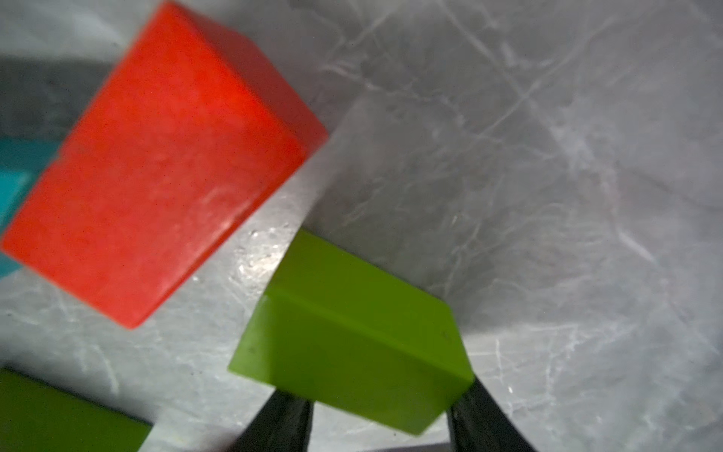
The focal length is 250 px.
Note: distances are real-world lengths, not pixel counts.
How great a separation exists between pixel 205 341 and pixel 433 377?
0.09m

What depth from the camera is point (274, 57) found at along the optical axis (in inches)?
2.57

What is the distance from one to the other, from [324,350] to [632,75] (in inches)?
4.32

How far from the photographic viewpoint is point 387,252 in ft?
0.29

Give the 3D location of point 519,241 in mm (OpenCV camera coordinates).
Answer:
(52, 6, 88)

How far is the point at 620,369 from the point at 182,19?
185mm

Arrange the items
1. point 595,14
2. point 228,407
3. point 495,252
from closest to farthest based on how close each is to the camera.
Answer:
1. point 595,14
2. point 495,252
3. point 228,407

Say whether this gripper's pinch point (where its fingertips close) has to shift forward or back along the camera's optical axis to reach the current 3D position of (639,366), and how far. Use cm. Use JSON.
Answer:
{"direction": "forward", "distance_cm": 1.9}

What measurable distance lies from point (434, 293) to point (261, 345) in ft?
0.20

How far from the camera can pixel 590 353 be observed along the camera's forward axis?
0.11 m

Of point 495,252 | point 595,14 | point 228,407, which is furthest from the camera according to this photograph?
point 228,407

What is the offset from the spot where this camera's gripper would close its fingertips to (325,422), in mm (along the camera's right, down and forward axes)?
(-21, 38, 25)

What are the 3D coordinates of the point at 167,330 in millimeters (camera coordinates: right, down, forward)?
(-77, 39, 97)

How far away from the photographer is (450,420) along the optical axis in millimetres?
71

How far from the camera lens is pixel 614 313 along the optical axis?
102mm

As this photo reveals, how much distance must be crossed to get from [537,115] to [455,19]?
34 millimetres

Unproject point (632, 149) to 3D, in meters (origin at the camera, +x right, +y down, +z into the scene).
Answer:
(0.081, -0.021, 0.078)

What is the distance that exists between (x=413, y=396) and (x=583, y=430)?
0.409ft

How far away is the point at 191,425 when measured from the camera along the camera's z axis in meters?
0.12

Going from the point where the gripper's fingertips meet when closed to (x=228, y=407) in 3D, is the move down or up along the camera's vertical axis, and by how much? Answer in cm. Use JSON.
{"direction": "down", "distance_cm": 2.8}

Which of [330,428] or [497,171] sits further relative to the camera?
[330,428]

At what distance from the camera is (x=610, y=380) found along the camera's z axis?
0.12m

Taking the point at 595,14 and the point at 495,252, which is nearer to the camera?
the point at 595,14

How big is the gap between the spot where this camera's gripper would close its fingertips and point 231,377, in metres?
0.06

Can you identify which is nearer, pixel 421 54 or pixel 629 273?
pixel 421 54

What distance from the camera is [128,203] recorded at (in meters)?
0.05

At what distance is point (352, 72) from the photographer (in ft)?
0.22
